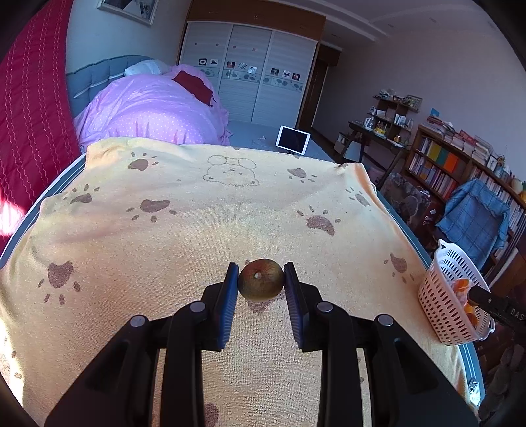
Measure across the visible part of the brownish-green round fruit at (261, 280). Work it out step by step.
Actual size ~ 2.6 cm
Edges: (261, 258), (261, 301)
Size in the image = 301 - 258 = 43 px
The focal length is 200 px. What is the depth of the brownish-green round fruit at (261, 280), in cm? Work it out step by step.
Distance from the camera = focal length * actual size / size in the image = 200 * 2.6 / 43 = 12.1 cm
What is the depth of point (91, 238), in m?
0.181
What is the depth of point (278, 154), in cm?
45.4
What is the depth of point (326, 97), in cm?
433.2
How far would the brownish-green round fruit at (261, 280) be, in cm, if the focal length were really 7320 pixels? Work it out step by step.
Distance from the camera = focal length * actual size / size in the image = 7320 * 2.6 / 43 = 442.6 cm
